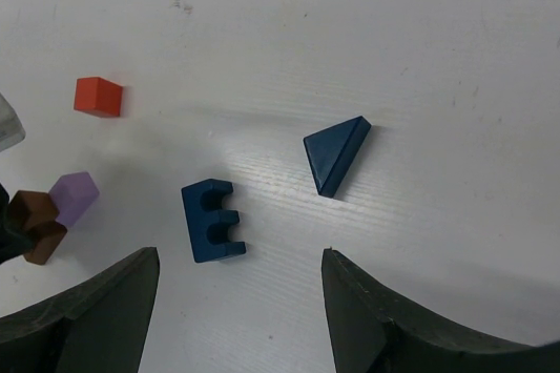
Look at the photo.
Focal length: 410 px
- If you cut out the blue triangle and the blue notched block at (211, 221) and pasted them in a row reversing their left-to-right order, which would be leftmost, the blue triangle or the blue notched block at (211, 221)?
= the blue triangle
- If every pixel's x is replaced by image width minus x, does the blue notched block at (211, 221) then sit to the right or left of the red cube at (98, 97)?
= left
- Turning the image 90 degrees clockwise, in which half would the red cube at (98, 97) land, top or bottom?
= top
